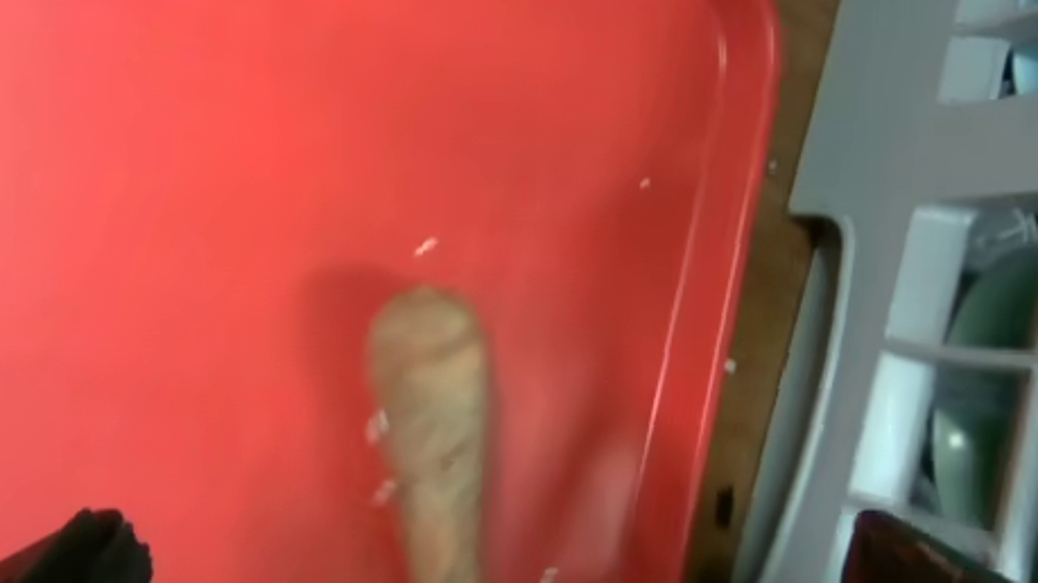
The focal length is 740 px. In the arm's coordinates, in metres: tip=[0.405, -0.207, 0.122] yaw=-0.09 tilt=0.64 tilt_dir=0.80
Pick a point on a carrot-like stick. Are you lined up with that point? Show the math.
Carrot-like stick: at (428, 342)
Where the gripper would land if it went straight down: (301, 418)
Offset right in the image: about 0.028 m
Offset up in the image: about 0.023 m
Image right, in the arm's axes = (cos(yaw), sin(yaw)) = (cos(-0.09), sin(-0.09)) = (0.996, -0.090)
Image up, in the arm's axes = (-sin(yaw), cos(yaw)) = (0.090, 0.996)
Move = offset right * image right + offset up * image up = 0.028 * (0.996, -0.090) + 0.023 * (0.090, 0.996) = (0.030, 0.020) m
Goal = tip + move = (0.405, -0.207) + (0.030, 0.020) = (0.435, -0.187) m
Length of the move = sqrt(0.030^2 + 0.020^2) = 0.036 m
Lined up (within 0.02 m)? 0.036 >= 0.02, so no
